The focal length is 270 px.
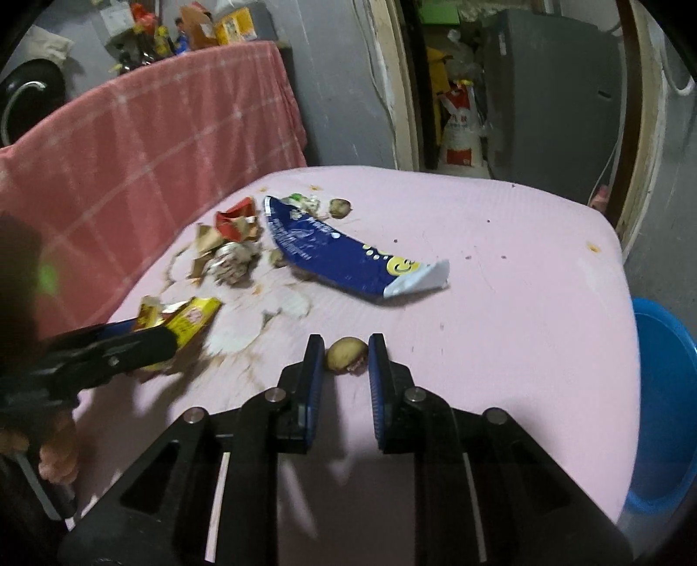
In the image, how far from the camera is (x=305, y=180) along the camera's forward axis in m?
0.30

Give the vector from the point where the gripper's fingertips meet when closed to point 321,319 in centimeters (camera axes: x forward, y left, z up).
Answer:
(2.0, 1.4, 1.3)

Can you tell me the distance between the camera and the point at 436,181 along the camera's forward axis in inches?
9.67

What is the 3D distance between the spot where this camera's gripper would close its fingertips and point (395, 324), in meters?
0.03

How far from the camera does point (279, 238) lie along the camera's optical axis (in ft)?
0.58

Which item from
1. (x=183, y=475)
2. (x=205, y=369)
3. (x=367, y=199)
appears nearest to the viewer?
(x=183, y=475)

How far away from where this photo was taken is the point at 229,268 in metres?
0.18

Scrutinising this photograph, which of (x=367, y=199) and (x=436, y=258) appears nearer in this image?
(x=436, y=258)

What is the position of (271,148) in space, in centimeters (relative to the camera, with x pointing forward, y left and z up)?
(48.1, 14.5, 25.9)

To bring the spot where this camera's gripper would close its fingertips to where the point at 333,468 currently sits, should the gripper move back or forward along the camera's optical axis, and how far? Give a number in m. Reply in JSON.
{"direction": "back", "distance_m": 0.040}

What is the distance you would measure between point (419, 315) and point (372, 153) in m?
0.59

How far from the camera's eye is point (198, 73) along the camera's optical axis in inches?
10.98

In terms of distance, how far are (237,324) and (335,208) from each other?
0.452ft

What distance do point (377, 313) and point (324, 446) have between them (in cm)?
7.7

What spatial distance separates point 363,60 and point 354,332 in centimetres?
60.4

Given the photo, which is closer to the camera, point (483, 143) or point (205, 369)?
point (205, 369)

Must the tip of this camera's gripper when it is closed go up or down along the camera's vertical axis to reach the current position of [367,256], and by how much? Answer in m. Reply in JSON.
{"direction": "up", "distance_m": 0.050}

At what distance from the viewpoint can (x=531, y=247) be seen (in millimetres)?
150

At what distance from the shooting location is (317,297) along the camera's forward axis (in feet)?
0.54

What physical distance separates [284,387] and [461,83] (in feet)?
5.29

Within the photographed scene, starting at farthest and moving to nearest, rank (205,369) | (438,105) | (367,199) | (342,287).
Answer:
(438,105)
(367,199)
(342,287)
(205,369)

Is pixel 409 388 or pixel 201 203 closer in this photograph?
pixel 409 388

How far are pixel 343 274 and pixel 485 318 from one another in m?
0.08

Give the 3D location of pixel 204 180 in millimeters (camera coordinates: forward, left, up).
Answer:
(356, 214, 150)

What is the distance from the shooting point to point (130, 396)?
132 mm

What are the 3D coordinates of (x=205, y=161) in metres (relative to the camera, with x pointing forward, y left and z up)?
(0.349, 0.213, 0.180)

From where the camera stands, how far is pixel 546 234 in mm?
154
